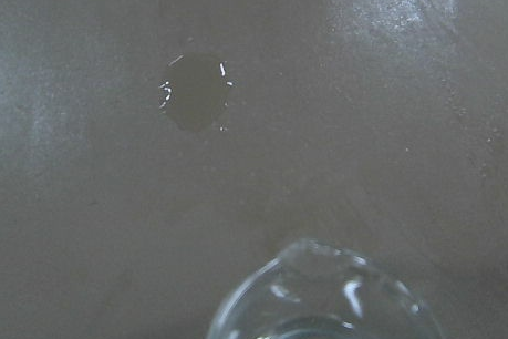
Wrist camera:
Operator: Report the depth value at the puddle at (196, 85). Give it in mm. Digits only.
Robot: 264
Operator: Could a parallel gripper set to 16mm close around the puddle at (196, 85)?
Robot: No
